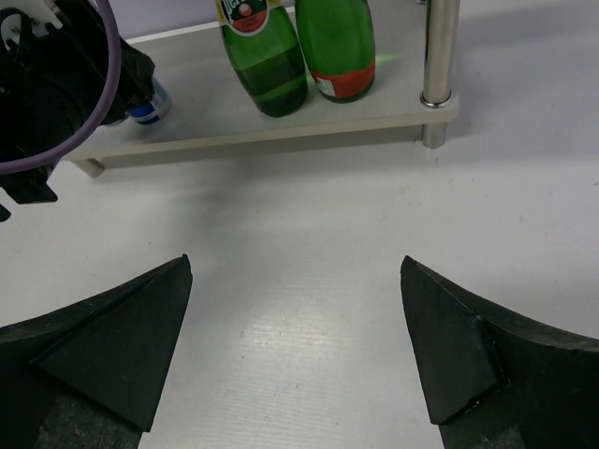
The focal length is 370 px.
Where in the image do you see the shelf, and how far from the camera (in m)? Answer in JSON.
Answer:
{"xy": [234, 126], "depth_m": 0.402}

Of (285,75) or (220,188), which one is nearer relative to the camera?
(285,75)

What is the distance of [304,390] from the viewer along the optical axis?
322mm

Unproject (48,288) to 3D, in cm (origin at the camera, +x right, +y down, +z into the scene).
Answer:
(-32.0, 8.2, 44.9)

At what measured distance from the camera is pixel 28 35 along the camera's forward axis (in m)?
0.256

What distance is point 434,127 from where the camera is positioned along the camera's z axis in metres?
0.375

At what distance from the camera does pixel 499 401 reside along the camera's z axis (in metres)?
0.071

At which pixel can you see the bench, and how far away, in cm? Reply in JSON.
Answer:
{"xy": [309, 215], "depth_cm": 40.3}

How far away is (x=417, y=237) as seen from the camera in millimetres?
360

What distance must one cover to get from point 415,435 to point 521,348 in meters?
0.271

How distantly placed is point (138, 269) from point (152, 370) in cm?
34.5

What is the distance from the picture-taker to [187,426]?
333mm

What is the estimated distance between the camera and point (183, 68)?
475 mm

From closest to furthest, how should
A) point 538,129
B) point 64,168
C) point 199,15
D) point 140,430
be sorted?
point 140,430 < point 538,129 < point 64,168 < point 199,15

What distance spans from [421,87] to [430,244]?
0.508ft

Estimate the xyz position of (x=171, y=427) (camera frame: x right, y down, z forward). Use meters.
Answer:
(-0.125, 0.190, 0.336)

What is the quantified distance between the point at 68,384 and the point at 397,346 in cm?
28.5

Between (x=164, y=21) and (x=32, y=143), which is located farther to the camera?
(x=164, y=21)

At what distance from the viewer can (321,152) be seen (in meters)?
0.438
